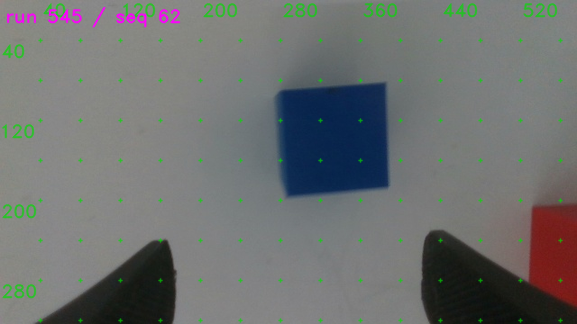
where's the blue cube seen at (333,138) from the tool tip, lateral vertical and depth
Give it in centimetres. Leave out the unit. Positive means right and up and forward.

(1.6, 1.0, 8.3)

